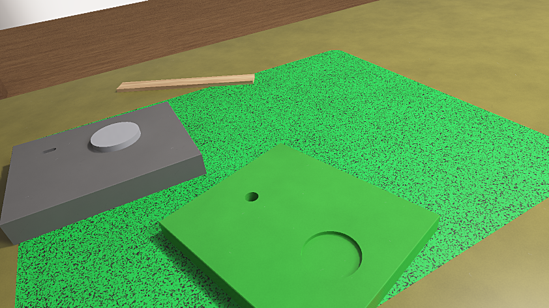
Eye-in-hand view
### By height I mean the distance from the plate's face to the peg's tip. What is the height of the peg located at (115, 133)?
6 mm

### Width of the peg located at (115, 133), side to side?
49 mm

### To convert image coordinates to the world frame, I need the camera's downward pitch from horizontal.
35°

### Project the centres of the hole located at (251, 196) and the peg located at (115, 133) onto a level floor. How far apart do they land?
178 mm

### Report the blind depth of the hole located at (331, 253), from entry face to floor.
3 mm

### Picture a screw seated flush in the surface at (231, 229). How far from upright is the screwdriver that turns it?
0°

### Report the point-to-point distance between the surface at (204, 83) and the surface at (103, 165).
229 mm

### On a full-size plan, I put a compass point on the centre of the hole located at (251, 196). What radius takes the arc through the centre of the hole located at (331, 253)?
87 mm

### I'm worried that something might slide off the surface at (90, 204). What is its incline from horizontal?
90°

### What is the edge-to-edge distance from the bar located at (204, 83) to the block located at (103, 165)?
90 mm

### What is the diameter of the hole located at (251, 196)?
12 mm

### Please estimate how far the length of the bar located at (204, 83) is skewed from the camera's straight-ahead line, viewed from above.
82°

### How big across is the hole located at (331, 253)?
41 mm

